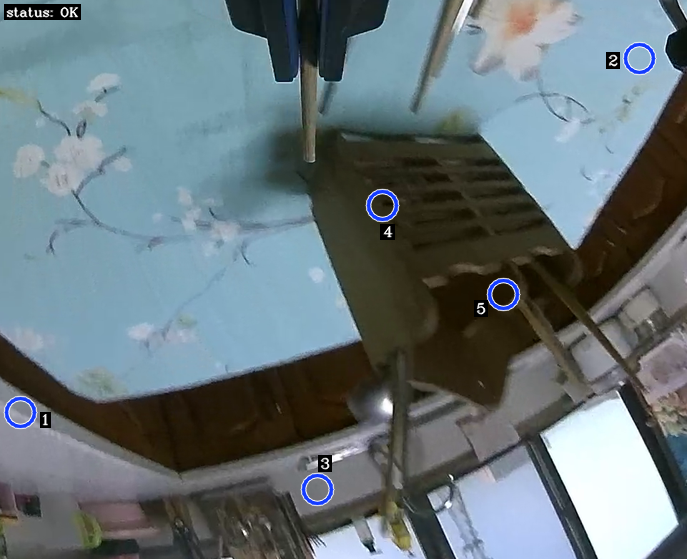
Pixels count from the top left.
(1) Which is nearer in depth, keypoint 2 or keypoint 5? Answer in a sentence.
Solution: Pretty sure it's keypoint 5.
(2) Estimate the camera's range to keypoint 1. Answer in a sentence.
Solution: The camera is 35.6 cm from keypoint 1.
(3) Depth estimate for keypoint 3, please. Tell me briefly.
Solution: Depth: 159.9 cm.
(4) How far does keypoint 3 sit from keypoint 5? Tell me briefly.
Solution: Around 158.6 cm.
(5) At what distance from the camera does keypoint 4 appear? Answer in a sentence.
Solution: It's 24.5 cm away.
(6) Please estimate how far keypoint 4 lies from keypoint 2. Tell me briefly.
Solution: About 33.0 cm, straight-line.
